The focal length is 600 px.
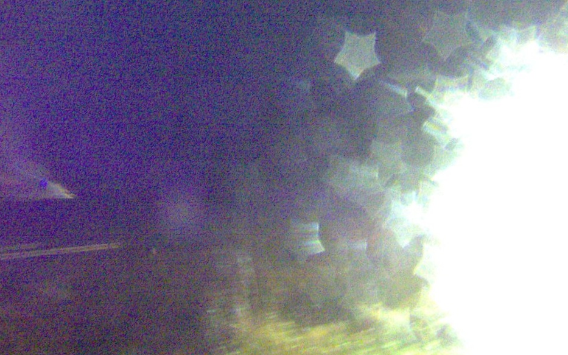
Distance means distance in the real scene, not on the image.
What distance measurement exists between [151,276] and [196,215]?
4765cm

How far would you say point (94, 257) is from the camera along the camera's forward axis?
115 ft

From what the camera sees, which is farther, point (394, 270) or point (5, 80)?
point (5, 80)

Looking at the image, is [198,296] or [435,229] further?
[435,229]

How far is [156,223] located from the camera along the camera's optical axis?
67.9 meters

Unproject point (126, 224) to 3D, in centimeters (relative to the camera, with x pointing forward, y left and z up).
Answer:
(6631, 1766, -514)

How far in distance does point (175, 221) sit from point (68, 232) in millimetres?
14193

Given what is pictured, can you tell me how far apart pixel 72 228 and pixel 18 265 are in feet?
99.6

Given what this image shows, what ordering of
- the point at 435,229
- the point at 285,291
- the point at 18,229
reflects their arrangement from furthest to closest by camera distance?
the point at 18,229 > the point at 435,229 > the point at 285,291

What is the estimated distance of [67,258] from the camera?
3483cm

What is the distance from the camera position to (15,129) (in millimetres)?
23008

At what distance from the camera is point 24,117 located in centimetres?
2323

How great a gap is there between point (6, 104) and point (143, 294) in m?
9.21

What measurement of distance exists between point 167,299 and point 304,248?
6751 mm

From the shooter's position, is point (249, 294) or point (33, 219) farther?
point (33, 219)

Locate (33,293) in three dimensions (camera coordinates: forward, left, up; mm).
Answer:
(35645, 15258, -6812)

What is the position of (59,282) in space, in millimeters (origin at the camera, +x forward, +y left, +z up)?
(32986, 12591, -5663)

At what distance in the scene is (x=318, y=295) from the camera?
1512 cm

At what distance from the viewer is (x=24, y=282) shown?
3744cm

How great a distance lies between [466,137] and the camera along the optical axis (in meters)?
46.2

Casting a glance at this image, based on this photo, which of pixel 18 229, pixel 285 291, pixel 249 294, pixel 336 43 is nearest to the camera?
pixel 336 43

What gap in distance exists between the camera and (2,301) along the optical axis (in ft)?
82.9

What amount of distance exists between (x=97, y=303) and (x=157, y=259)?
3.75 meters
